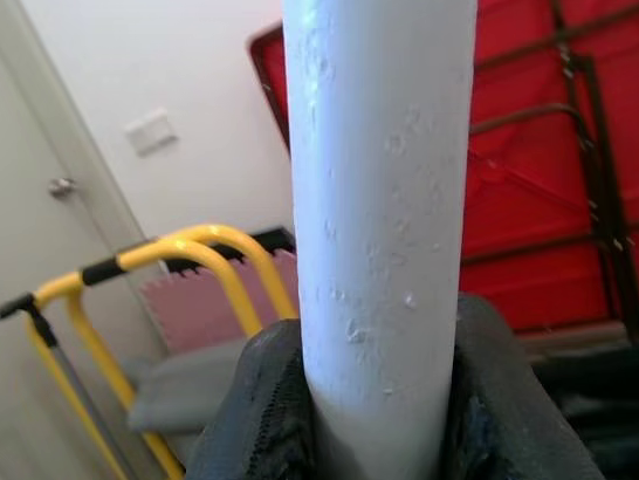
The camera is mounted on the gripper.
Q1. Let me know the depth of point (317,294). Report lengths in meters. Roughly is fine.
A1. 0.06

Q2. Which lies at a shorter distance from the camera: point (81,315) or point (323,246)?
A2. point (323,246)

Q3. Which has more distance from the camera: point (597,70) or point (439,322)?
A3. point (597,70)

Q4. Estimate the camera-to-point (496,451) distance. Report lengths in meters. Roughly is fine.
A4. 0.06

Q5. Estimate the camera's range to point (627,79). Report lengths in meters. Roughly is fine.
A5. 0.83

